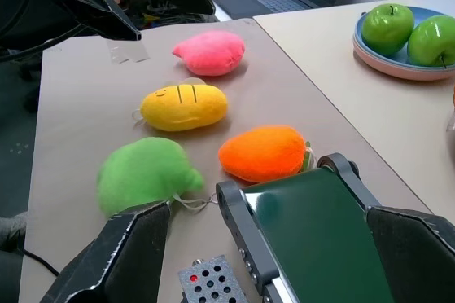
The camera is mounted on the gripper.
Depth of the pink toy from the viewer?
around 455 millimetres
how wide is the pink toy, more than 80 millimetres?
yep
